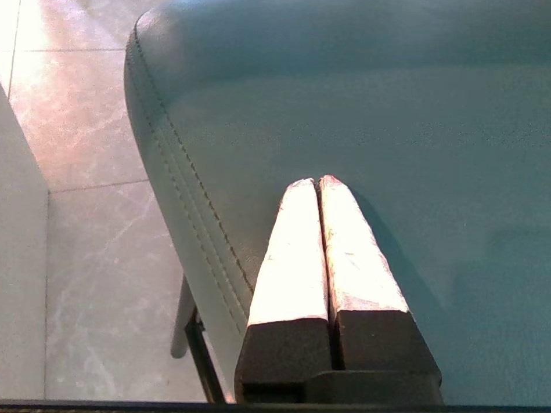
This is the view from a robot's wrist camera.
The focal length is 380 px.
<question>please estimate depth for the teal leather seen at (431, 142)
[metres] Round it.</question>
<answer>Around 0.19 metres.</answer>
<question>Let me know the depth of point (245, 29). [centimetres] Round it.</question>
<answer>The camera is 23 centimetres from point (245, 29).</answer>
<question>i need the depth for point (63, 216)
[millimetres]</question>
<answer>Its depth is about 820 millimetres.</answer>
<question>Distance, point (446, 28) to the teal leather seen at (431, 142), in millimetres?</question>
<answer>It's about 121 millimetres.</answer>
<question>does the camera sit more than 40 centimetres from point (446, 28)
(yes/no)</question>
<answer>no</answer>
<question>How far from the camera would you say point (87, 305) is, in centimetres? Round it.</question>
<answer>I'd say 71 centimetres.</answer>
